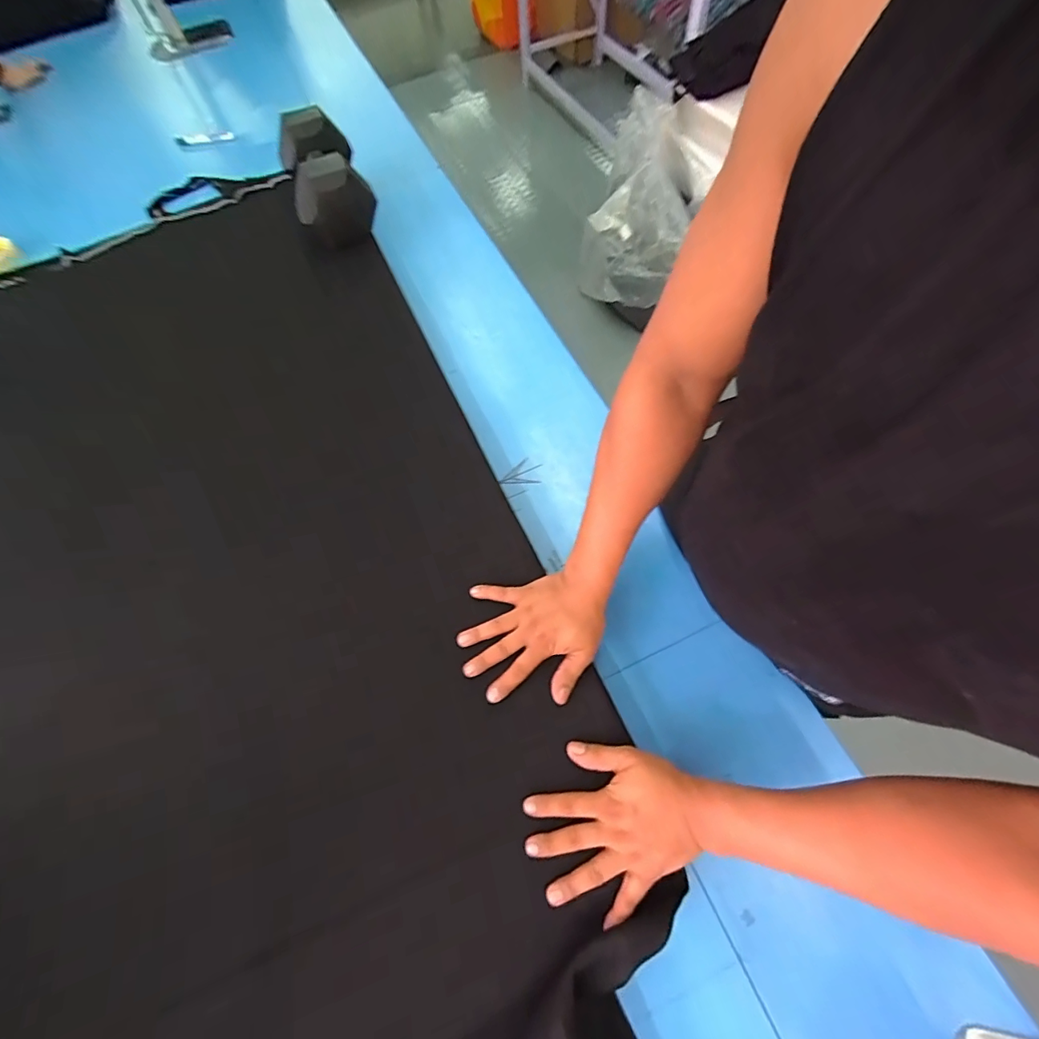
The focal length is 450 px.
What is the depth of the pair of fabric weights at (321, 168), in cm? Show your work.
Edges: (303, 107), (349, 246)
Physical size ≈ 27.7 cm
Apparent size = sqrt((349 - 303)^2 + (246 - 107)^2) = 146 px
Depth = focal length * physical size / apparent size = 450 * 27.7 / 146 = 85.4 cm
